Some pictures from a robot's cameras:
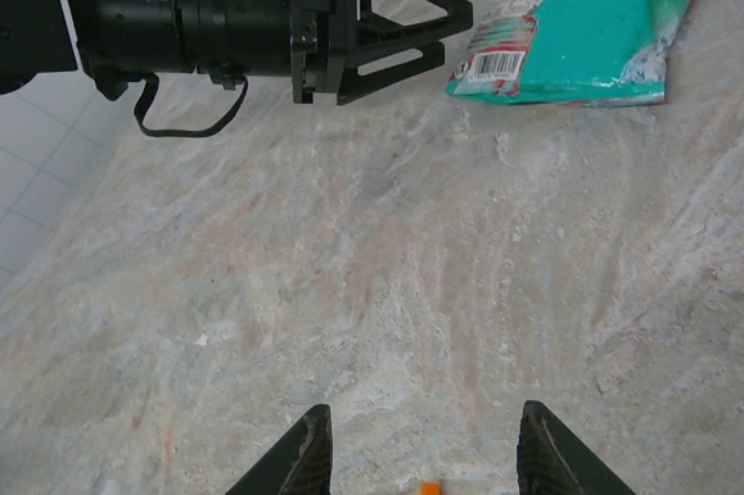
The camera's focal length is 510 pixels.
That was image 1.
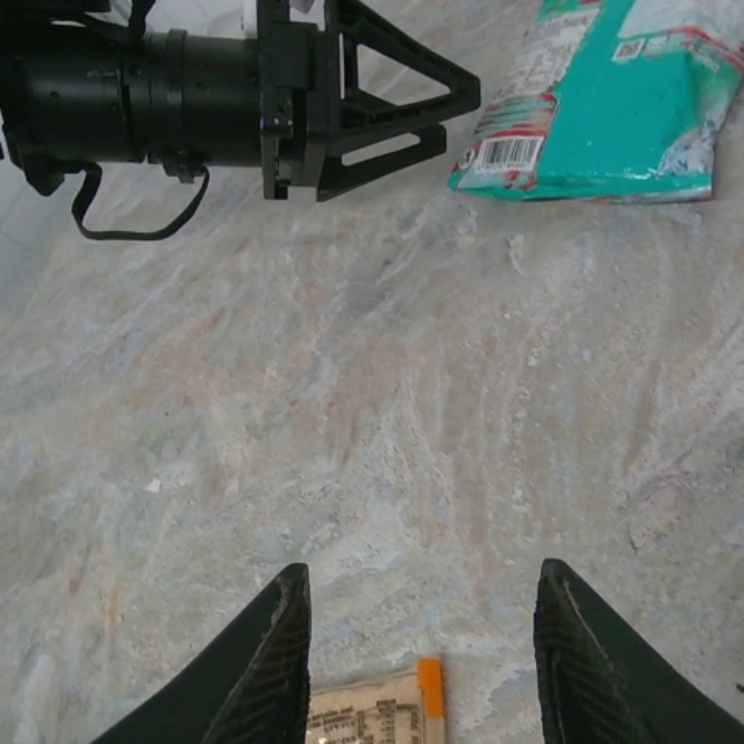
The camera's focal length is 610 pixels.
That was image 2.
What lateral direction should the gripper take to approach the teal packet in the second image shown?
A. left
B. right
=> B. right
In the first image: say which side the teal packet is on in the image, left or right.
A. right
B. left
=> A. right
